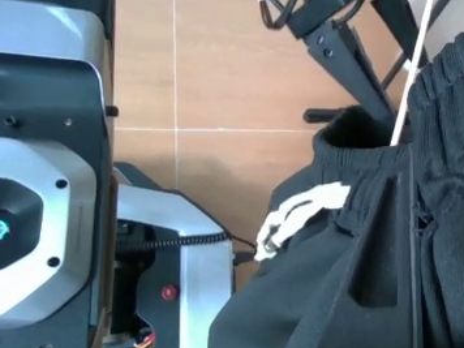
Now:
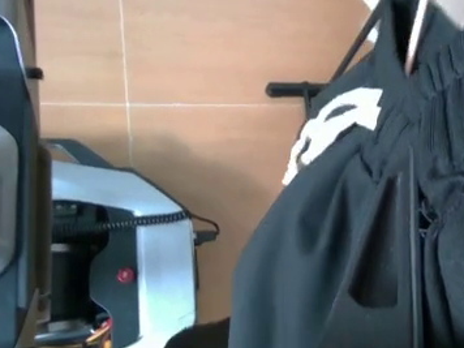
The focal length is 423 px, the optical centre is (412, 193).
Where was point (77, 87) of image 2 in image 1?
[132, 113]
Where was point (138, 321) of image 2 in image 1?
[179, 337]
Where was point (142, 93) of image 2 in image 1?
[190, 118]
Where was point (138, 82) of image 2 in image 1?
[187, 109]
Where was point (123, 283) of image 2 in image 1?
[166, 300]
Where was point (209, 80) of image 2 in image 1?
[251, 106]
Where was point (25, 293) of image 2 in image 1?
[96, 312]
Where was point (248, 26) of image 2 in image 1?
[289, 56]
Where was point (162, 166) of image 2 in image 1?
[205, 187]
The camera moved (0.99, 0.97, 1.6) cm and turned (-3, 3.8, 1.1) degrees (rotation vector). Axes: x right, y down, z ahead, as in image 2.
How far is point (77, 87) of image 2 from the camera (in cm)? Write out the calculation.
Same point in image 1: (132, 113)
Lens distortion: too large to triangulate
Estimated depth ≈ 107.3 cm
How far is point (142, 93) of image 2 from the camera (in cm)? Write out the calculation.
Same point in image 1: (190, 118)
Lens distortion: small
With the camera's turn undone = (190, 118) rotated by (3, -3.8, -1.1) degrees = (148, 96)
Parallax in x = 148 − 142 = 6 px, too small to triangulate
Estimated depth ≈ 113.6 cm
